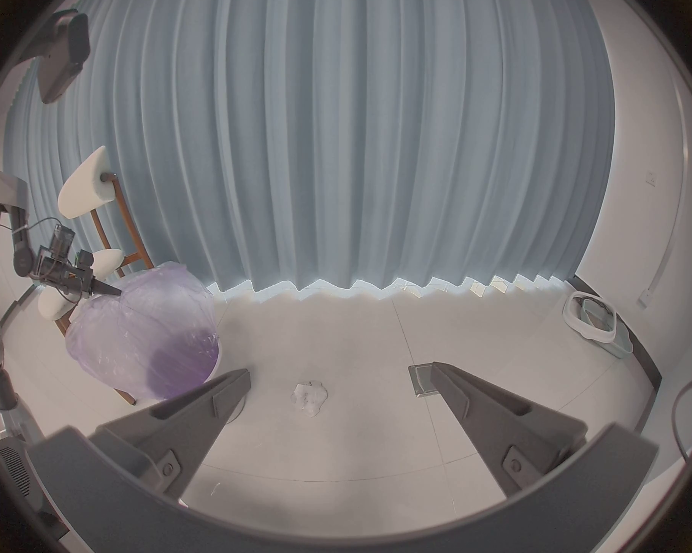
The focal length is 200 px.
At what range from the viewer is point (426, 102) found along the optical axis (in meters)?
0.51

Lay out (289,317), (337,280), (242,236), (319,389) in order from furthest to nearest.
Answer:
1. (337,280)
2. (289,317)
3. (242,236)
4. (319,389)

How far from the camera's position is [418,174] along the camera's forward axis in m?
0.67

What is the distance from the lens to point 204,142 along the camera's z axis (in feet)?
1.80

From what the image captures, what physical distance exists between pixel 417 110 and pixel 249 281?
1092 mm

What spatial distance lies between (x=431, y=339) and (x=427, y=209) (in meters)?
0.51

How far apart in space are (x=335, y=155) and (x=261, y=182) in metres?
0.31

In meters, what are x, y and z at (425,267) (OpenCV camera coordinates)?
(0.372, -0.040, 0.887)

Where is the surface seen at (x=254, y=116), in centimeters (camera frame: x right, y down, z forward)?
(-32.1, -56.0, 53.0)

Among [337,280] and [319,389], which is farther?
[337,280]

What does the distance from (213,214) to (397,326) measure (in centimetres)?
89.8

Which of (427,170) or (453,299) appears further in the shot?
(453,299)

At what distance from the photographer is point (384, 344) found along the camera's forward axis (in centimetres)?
70.2

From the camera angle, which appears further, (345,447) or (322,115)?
(322,115)

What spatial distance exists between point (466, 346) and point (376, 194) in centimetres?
66.9

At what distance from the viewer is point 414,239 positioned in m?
0.83

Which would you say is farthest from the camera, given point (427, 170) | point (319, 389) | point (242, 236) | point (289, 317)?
point (289, 317)

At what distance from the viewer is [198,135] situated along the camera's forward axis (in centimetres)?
51.9

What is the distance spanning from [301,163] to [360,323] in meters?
0.66

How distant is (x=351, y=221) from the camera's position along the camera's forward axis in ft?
2.45

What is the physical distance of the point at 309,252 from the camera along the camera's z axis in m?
0.88

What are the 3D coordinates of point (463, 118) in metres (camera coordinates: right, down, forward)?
(0.417, -0.556, 0.513)

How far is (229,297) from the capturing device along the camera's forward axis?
3.044 feet
